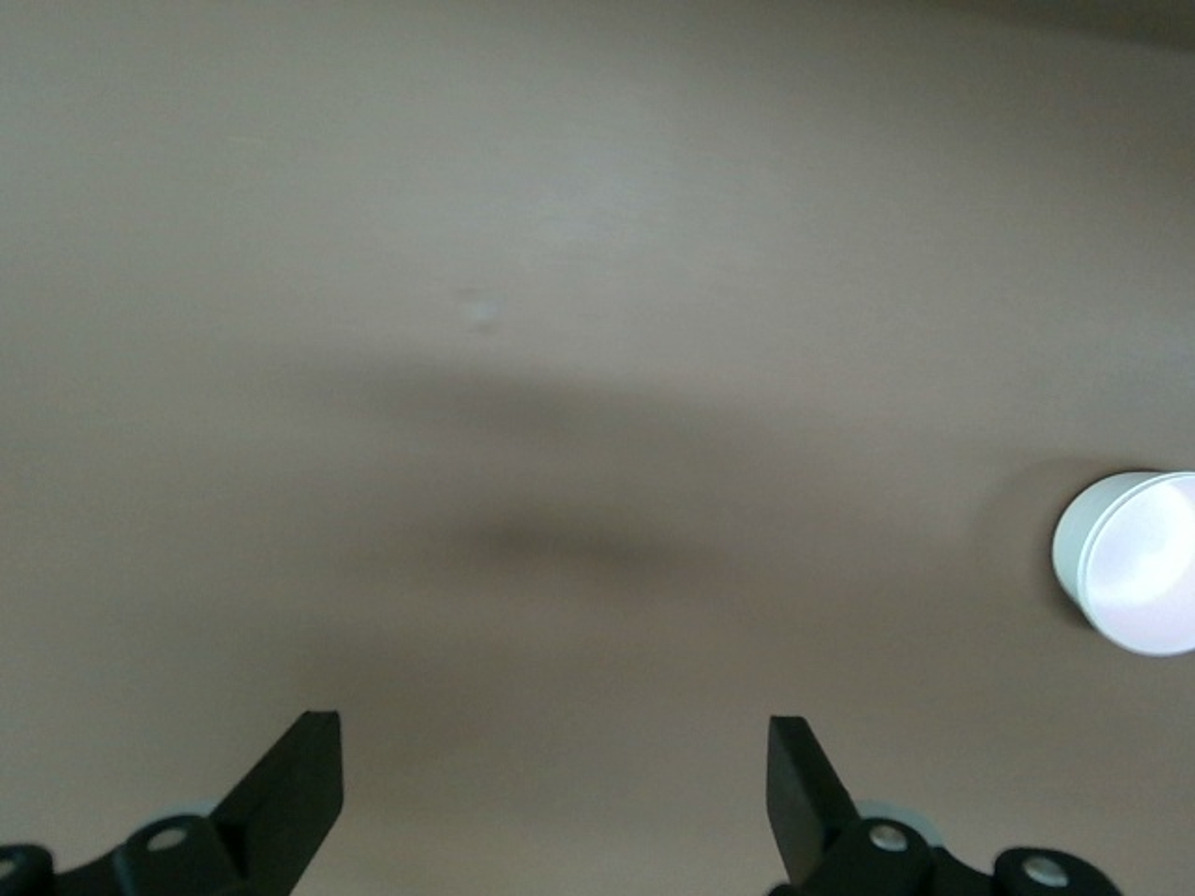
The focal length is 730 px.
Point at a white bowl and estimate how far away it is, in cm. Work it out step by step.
Position in the image: (1126, 532)
Edges: (1124, 473), (1124, 646)
Size in the image = 646 − 473 = 173 px
True size ≈ 11.5 cm
Depth = focal length × true size ÷ size in the image = 730 × 11.5 ÷ 173 = 48.5 cm
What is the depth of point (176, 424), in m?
0.448
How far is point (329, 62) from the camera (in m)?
0.402
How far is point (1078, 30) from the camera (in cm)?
41.0
